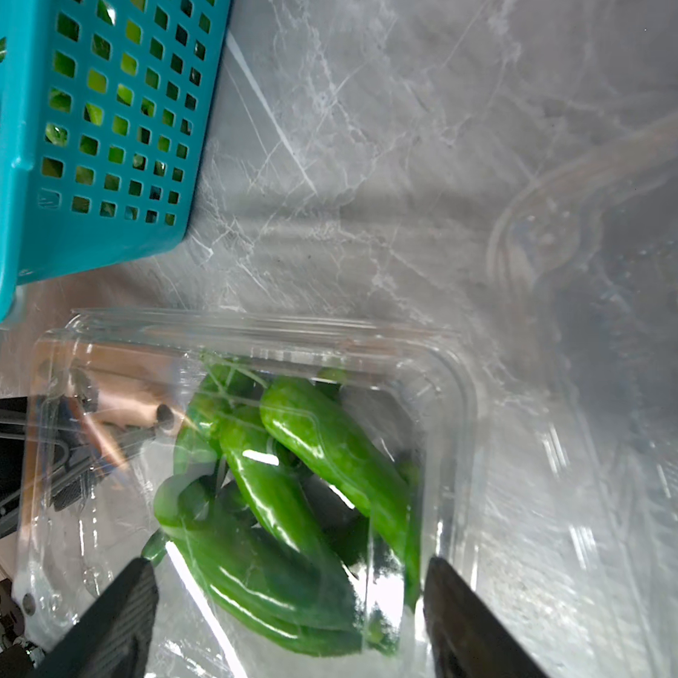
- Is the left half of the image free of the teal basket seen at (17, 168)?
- no
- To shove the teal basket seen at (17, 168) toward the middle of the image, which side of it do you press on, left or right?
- left
